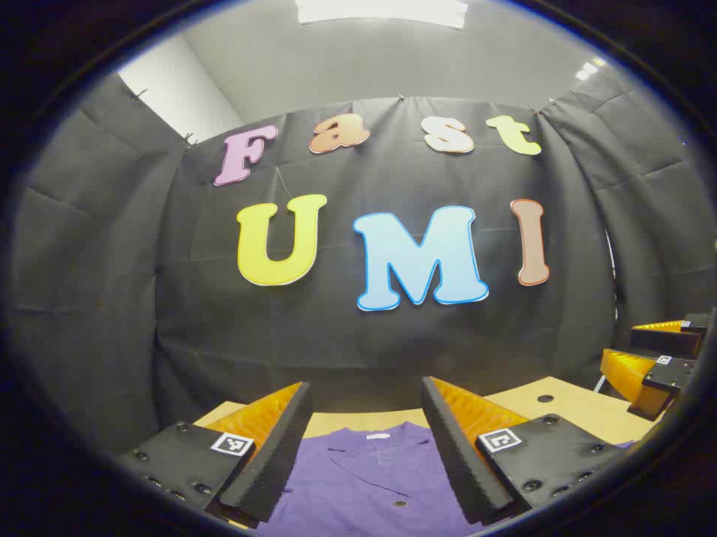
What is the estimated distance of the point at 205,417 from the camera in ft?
1.571

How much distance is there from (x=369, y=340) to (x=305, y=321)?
0.209 m

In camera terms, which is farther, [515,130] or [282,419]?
[515,130]

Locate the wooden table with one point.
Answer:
[575,406]

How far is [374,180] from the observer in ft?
2.622

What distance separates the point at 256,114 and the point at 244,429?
342.3 cm

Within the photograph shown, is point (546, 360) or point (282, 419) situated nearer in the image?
point (282, 419)

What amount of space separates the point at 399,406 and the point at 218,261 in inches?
34.62

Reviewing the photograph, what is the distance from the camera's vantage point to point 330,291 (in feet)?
2.399

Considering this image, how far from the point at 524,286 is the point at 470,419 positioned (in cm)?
76.9

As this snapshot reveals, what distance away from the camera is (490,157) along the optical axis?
2.395 feet

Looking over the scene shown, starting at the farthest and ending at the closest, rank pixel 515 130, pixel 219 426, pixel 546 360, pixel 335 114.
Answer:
pixel 335 114
pixel 515 130
pixel 546 360
pixel 219 426

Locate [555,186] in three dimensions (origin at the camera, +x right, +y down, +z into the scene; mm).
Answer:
(824, -405, 693)

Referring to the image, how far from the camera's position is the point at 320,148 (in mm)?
899

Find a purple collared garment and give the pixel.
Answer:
[366, 478]

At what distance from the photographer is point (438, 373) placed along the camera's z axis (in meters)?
0.650

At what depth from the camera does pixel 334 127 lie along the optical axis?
0.927 m

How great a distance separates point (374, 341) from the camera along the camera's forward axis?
67.9 cm

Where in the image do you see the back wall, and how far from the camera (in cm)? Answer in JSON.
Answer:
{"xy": [366, 328], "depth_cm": 69.0}

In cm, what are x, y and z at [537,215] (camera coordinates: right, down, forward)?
(65.4, -22.6, 67.9)
